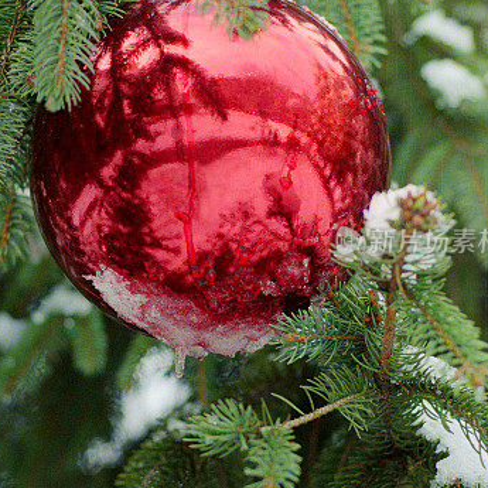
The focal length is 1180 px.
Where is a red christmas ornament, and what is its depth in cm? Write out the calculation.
Position in the image: (210, 170)
Edges: (96, 303), (326, 26)
Size in the image = sqrt((326 - 96)^2 + (303 - 26)^2) = 360 px
Actual size ≈ 12.8 cm
Distance = focal length * actual size / size in the image = 1180 * 12.8 / 360 = 42.0 cm
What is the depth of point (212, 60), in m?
0.41
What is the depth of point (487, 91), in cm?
74.5
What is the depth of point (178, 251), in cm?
41.6
